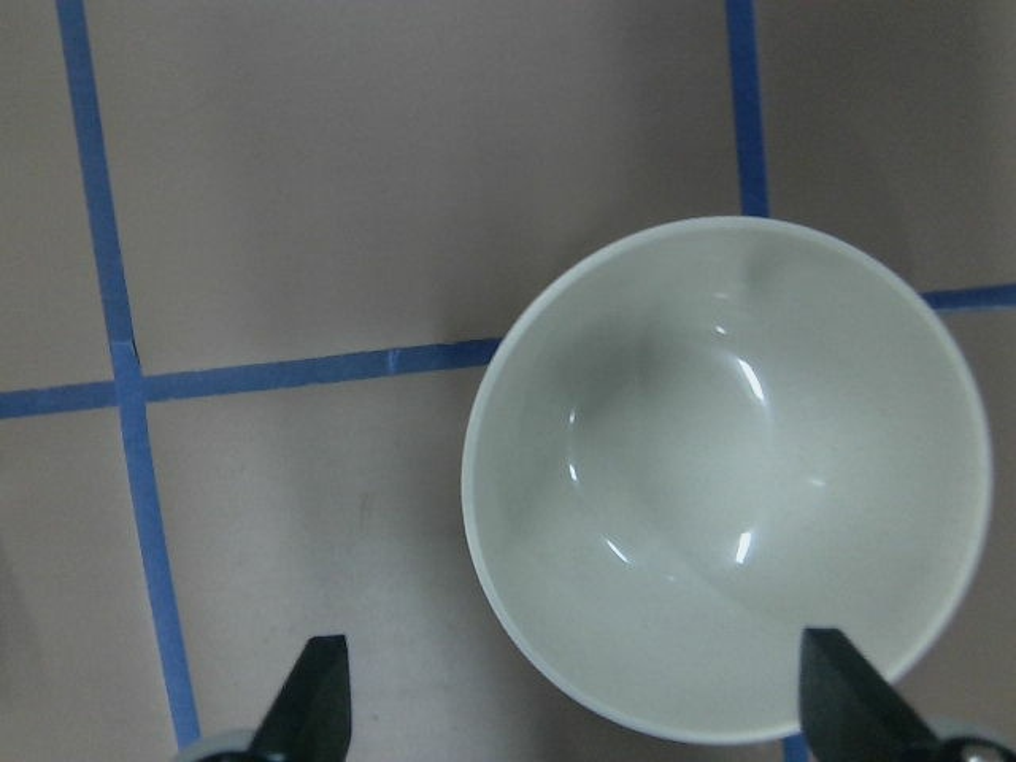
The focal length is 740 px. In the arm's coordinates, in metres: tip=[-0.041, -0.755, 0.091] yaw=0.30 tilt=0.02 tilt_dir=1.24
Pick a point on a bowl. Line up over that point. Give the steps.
Bowl: pixel (727, 451)
Spot straight below the gripper: (548, 534)
Gap right in the picture ≈ 0.061 m
Gap up in the picture ≈ 0.025 m
Picture right, in the arm's axes = (cos(yaw), sin(yaw)) = (cos(0.30), sin(0.30)) = (0.955, 0.296)
Picture up, in the arm's axes = (-sin(yaw), cos(yaw)) = (-0.296, 0.955)
Move = gap right × picture right + gap up × picture up = 0.061 × (0.955, 0.296) + 0.025 × (-0.296, 0.955) = (0.051, 0.042) m
Target = tip + move = (-0.041, -0.755) + (0.051, 0.042) = (0.010, -0.713) m
Distance to move = √(0.051² + 0.042²) = 0.066 m
Lined up to begin with (within 0.02 m)? 0.066 ≥ 0.02, so no
